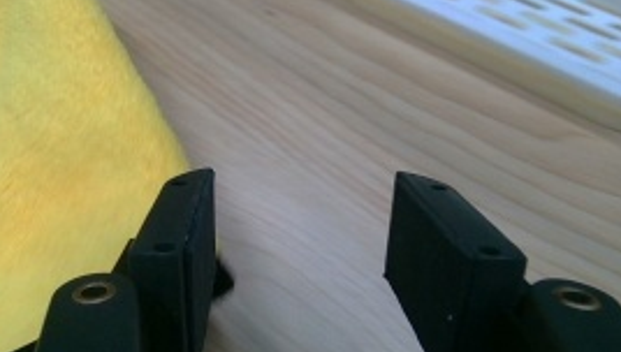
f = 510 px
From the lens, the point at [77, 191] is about 16 cm away.
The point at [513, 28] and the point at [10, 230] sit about 21 cm from each other.
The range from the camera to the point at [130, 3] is 24 cm.
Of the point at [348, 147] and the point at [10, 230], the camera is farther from the point at [348, 147].
